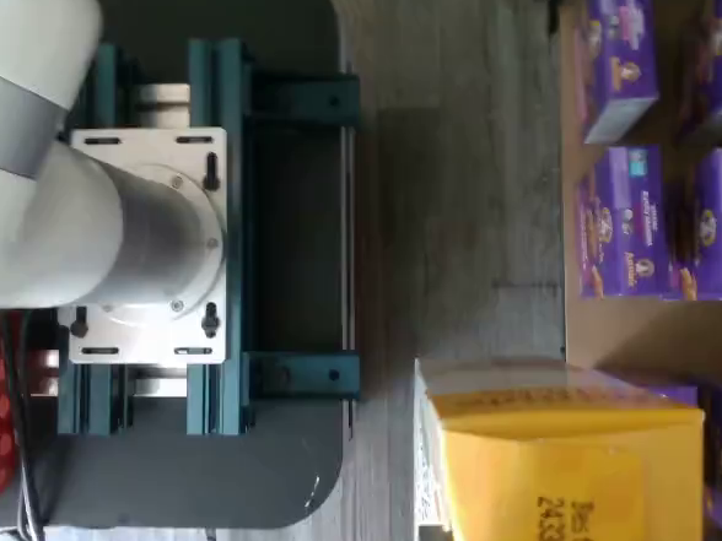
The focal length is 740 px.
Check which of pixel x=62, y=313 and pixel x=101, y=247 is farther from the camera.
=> pixel x=62, y=313
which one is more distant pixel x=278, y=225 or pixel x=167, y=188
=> pixel x=278, y=225
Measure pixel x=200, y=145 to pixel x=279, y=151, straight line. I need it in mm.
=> 88
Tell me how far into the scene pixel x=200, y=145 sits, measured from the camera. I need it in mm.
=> 601
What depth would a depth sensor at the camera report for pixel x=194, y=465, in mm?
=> 658
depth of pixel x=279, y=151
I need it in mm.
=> 669
